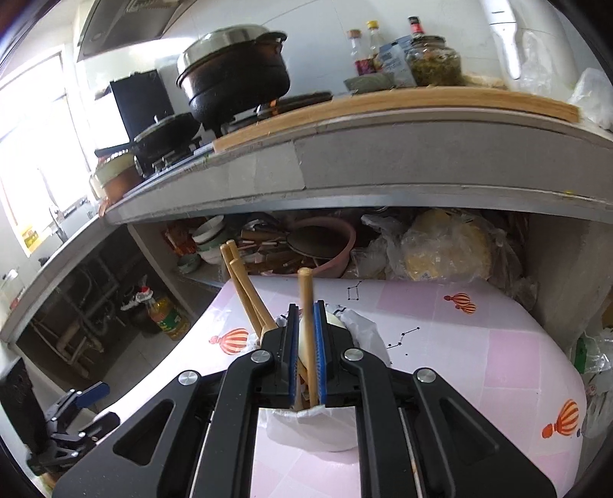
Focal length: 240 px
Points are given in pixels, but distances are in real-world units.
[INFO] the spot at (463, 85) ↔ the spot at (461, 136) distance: 366 millimetres
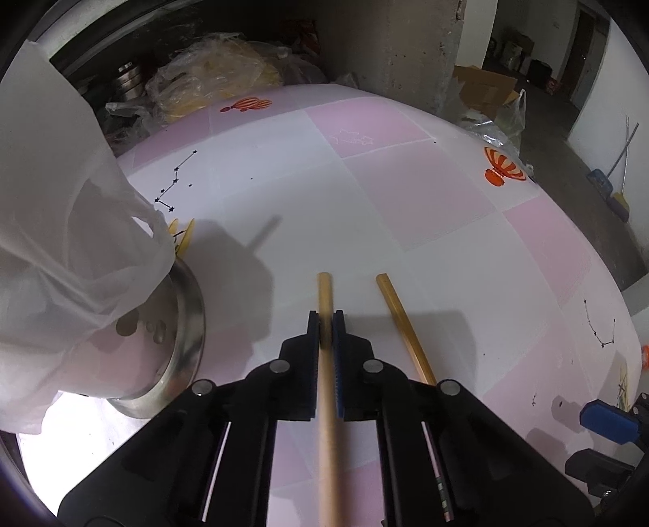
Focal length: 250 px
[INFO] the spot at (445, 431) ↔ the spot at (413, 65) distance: 384 millimetres
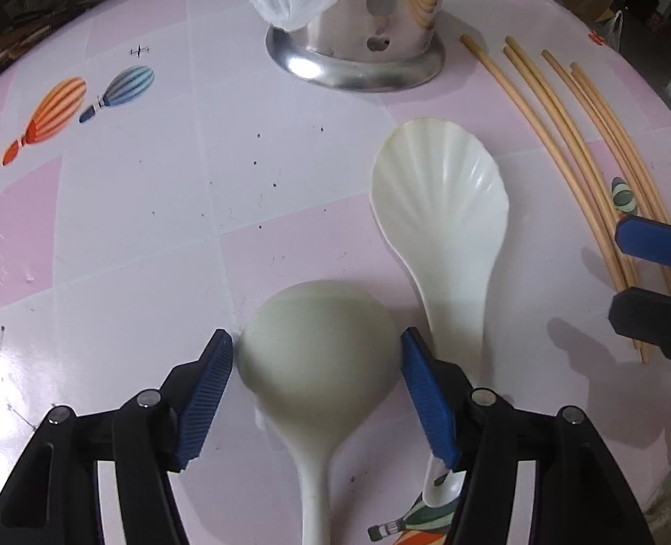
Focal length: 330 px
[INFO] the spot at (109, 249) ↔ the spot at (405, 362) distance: 143 millimetres
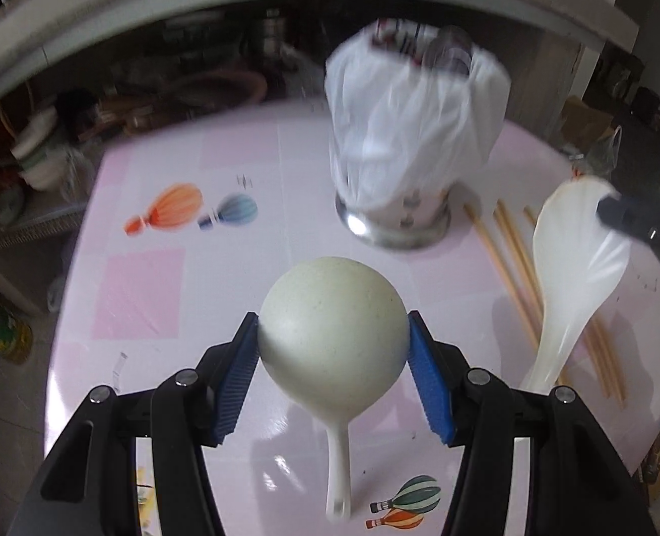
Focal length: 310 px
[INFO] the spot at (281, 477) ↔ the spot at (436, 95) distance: 260 millimetres
